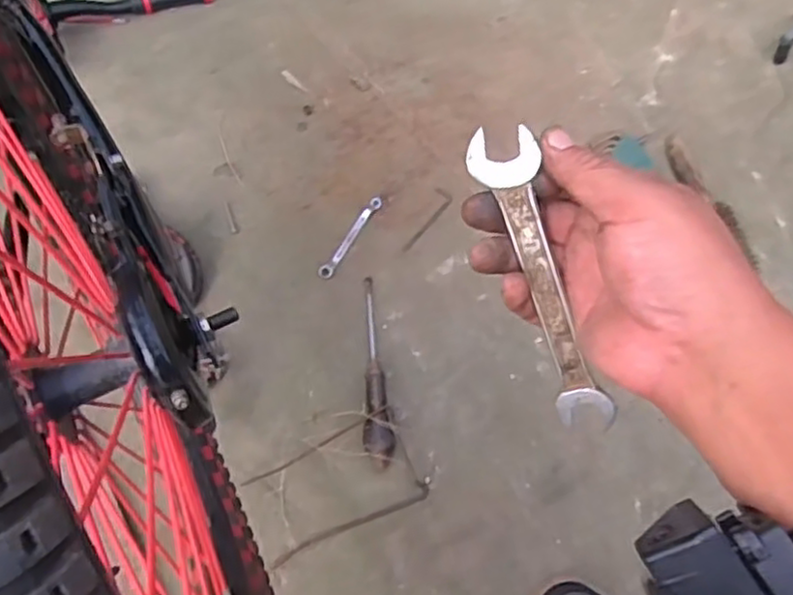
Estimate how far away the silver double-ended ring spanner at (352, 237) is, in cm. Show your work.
Edge pixels: (381, 197), (321, 278)
Real span parallel to the image plane ≈ 13.0 cm
Span in the image = √((381 − 321)² + (278 − 197)²) = 101 px
Focal length ≈ 700 px
Depth = focal length × real span / span in the image = 700 × 13.0 / 101 = 90.1 cm
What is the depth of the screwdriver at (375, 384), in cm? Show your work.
Edge pixels: (372, 279), (372, 457)
Real span parallel to the image plane ≈ 21.1 cm
Span in the image = 457 − 279 = 178 px
Depth = focal length × real span / span in the image = 700 × 21.1 / 178 = 83.0 cm
